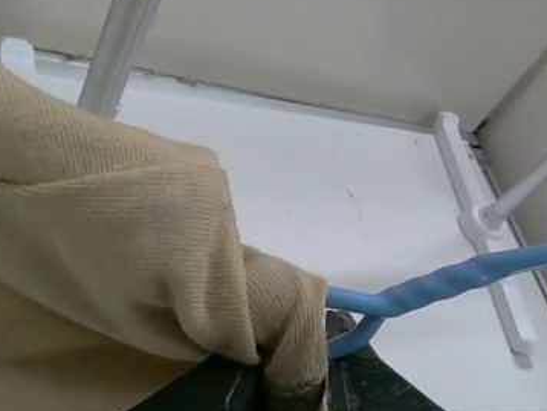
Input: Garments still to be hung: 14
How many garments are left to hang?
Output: 14 garments
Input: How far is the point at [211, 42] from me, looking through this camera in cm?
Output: 66.6
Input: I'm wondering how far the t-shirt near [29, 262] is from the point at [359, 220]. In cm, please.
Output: 57.4
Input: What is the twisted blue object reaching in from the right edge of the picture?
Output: A clothes hanger
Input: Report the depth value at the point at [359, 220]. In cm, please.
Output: 67.6
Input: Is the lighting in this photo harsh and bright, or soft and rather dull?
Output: Soft and rather dull
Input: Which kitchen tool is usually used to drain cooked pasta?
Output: A colander
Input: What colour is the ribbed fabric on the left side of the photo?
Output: The fabric is tan.
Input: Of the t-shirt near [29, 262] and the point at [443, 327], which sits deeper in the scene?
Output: point at [443, 327]
